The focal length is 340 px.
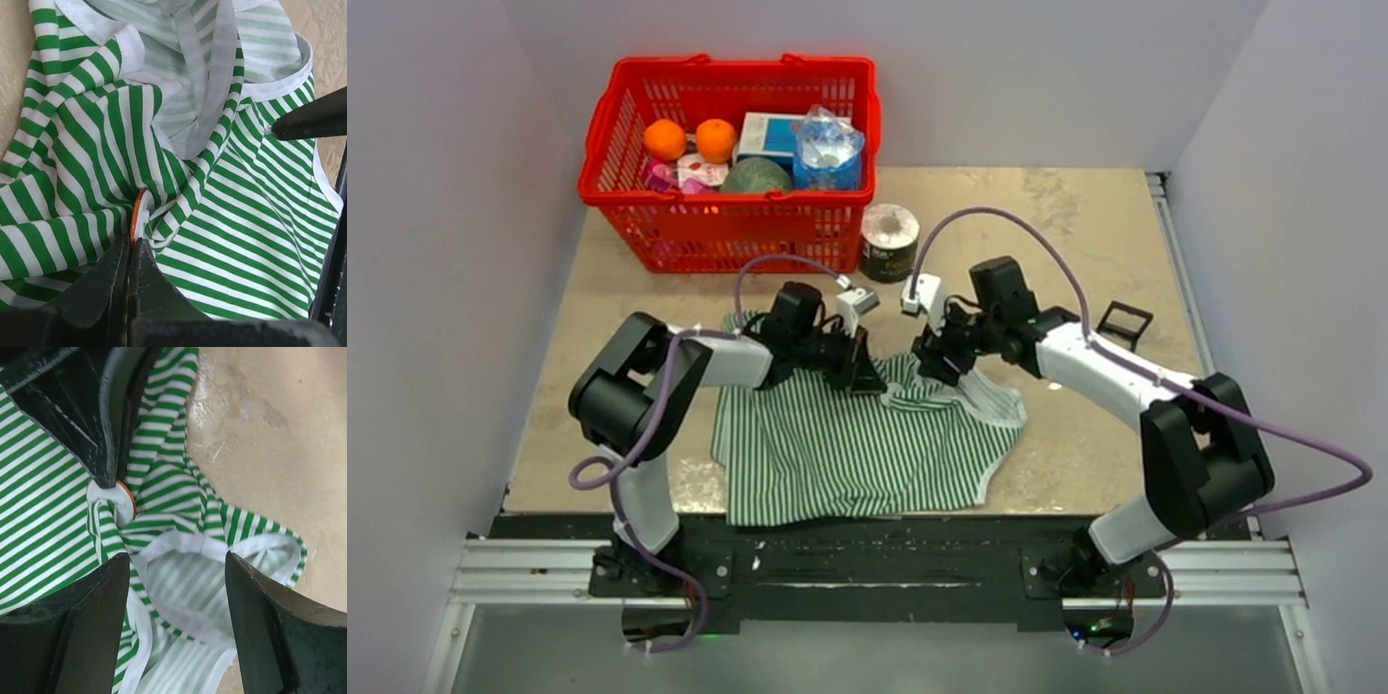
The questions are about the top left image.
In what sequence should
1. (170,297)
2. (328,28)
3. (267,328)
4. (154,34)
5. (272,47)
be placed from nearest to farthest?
(267,328) → (170,297) → (154,34) → (272,47) → (328,28)

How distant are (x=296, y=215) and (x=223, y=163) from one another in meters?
0.097

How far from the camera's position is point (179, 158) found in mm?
170

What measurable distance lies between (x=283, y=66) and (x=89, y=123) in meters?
0.163

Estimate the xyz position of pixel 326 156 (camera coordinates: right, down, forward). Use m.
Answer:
(0.146, -0.016, 0.332)

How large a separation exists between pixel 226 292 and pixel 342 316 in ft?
0.562

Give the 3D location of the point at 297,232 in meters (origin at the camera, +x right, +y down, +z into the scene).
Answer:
(0.097, 0.047, 0.269)

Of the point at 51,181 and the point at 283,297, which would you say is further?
the point at 283,297

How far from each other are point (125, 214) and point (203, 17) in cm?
11.1

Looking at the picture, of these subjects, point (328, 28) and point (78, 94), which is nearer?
point (78, 94)

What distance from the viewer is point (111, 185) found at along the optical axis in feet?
0.491

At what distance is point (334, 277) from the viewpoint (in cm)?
31.7

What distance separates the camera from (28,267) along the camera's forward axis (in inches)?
4.60

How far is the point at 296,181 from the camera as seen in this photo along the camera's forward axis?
27.5 cm

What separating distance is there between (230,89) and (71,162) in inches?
3.70

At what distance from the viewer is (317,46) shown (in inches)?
13.50

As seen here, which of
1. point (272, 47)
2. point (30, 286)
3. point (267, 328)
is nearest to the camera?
point (267, 328)

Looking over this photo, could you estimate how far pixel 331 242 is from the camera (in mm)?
326

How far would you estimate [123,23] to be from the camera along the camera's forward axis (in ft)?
0.560

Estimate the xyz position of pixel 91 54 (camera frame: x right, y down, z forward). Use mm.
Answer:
(-35, -50, 143)

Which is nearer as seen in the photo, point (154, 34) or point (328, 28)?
point (154, 34)

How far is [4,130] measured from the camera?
5.39 inches
